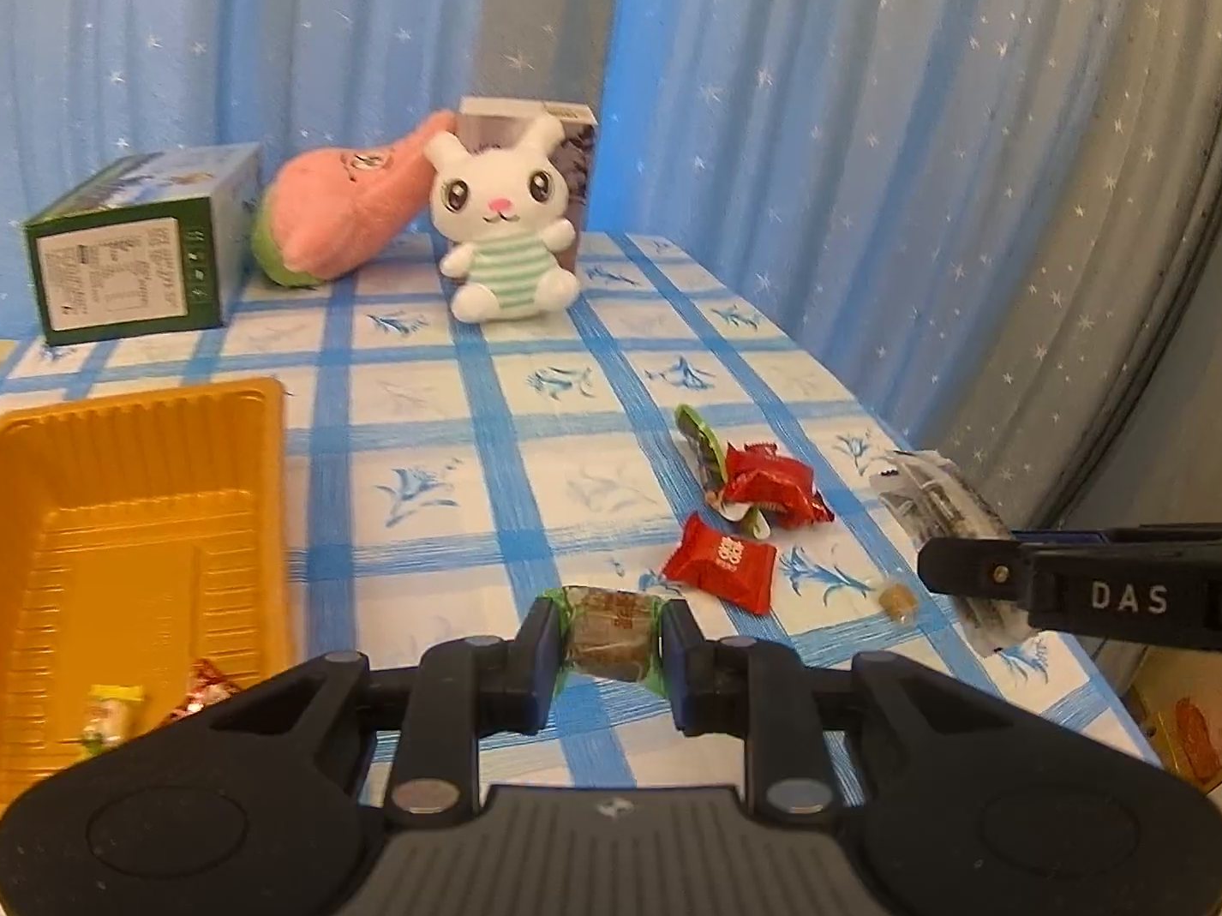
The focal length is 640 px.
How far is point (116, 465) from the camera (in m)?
0.315
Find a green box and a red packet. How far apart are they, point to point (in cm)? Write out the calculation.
Green box: pixel (147, 246), depth ≈ 42.8 cm
Red packet: pixel (727, 567), depth ≈ 35.8 cm
Offset in the image plane ≈ 53.3 cm
Depth offset = 42.8 - 35.8 = 7.0 cm
Straight-line distance = √(offset in the image plane² + depth offset²) = √(53.3² + 7.0²) = 53.8 cm
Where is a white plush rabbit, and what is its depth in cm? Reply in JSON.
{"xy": [500, 200], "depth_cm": 51.9}
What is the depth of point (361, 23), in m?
0.649
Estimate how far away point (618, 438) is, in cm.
47.3
